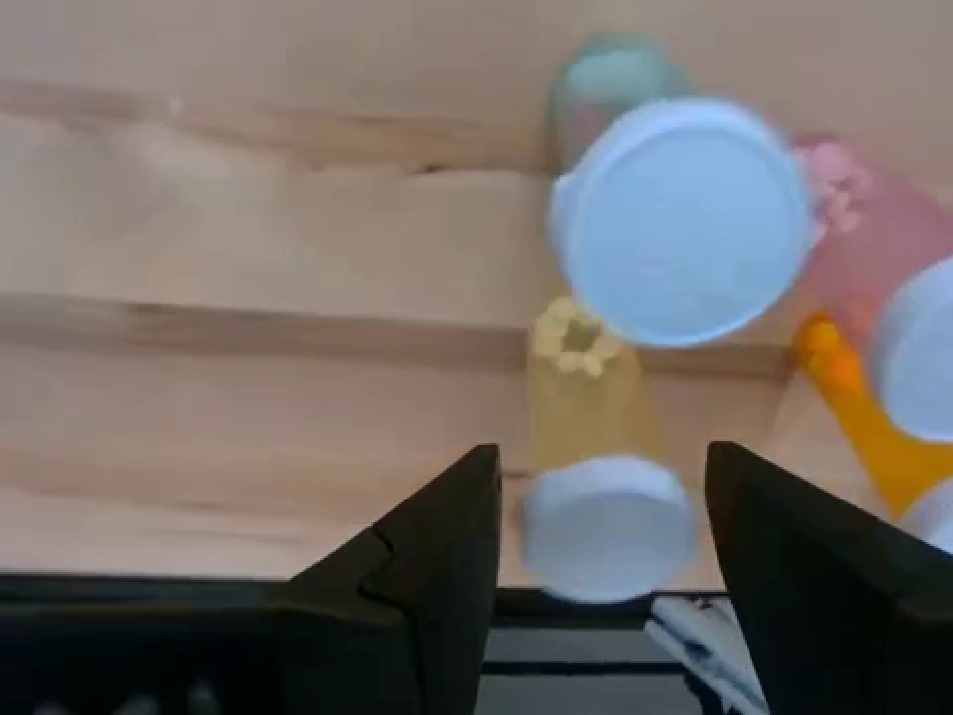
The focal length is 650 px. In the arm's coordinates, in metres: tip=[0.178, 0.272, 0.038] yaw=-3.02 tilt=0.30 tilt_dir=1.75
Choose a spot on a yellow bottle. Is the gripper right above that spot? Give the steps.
Yellow bottle: at (584, 422)
Spot straight below the gripper: (615, 466)
Offset right in the image ≈ -0.006 m
Offset up in the image ≈ 0.010 m
Image right, in the arm's axes = (cos(yaw), sin(yaw)) = (cos(-3.02), sin(-3.02)) = (-0.993, -0.121)
Image up, in the arm's axes = (-sin(yaw), cos(yaw)) = (0.121, -0.993)
Move = offset right × image right + offset up × image up = -0.006 × (-0.993, -0.121) + 0.010 × (0.121, -0.993) = (0.007, -0.009) m
Goal = tip + move = (0.178, 0.272) + (0.007, -0.009) = (0.185, 0.263) m
Length of the move = √(0.007² + (-0.009)²) = 0.011 m
Lined up (within 0.02 m)? 0.011 < 0.02, so yes
